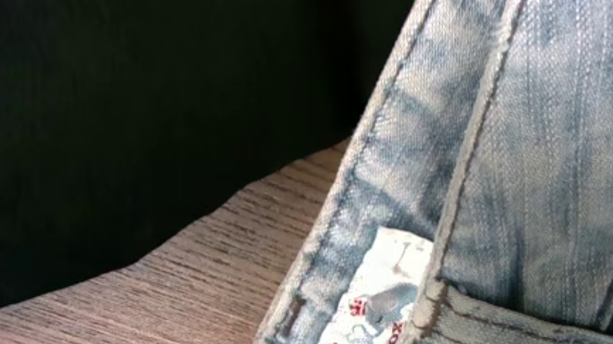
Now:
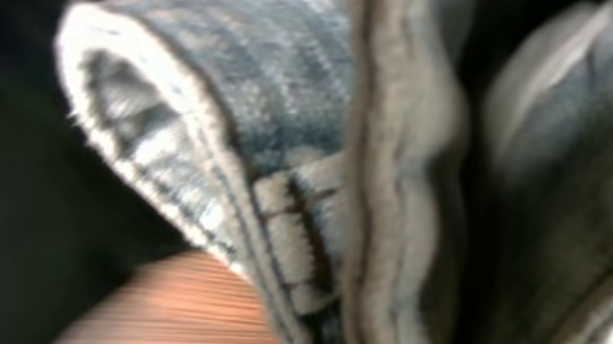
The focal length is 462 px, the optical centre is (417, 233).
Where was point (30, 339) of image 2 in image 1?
[148, 190]
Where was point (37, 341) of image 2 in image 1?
[161, 201]
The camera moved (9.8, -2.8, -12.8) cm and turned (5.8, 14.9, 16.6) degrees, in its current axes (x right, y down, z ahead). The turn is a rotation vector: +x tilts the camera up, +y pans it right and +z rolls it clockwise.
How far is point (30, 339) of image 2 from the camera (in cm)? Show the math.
Same point in image 1: (148, 190)
Lens distortion: too large to triangulate
Estimated depth: about 20.1 cm
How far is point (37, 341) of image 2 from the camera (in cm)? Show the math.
Same point in image 1: (161, 201)
Lens distortion: too large to triangulate
Estimated depth: about 20.4 cm
